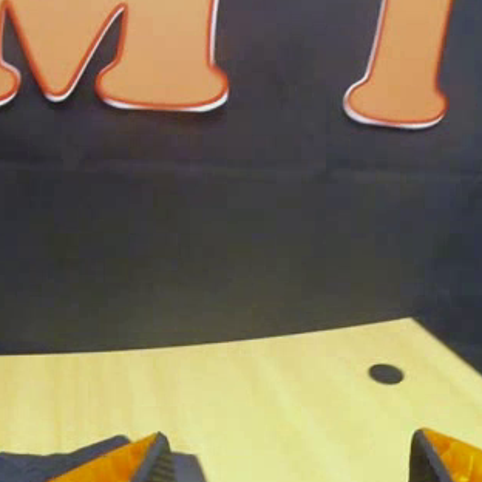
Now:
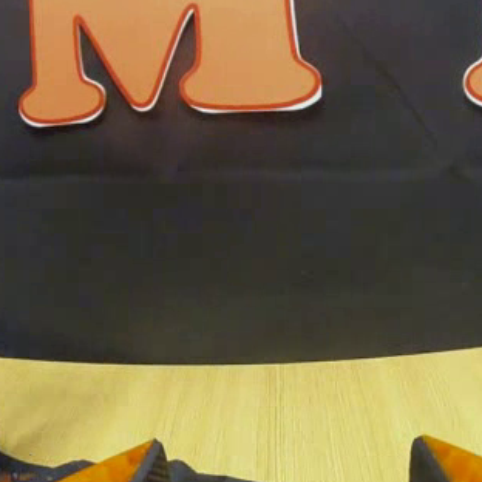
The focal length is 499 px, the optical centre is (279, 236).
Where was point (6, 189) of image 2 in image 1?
out of view
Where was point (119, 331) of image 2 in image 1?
[1, 321]
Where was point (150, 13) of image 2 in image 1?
[80, 6]
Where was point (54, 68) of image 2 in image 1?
out of view
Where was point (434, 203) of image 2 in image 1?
[306, 200]
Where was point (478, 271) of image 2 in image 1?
[336, 260]
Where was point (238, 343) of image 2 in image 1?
[118, 330]
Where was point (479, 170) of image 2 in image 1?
[346, 173]
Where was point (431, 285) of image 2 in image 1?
[296, 272]
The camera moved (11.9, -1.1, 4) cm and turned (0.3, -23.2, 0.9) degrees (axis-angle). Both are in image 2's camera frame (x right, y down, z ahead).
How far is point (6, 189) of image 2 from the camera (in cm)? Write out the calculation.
Same point in image 1: out of view, so can't triangulate
Depth ≈ 60.6 cm
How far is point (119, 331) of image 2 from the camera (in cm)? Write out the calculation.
Same point in image 1: (1, 321)
Lens distortion: too large to triangulate
Depth ≈ 70.1 cm
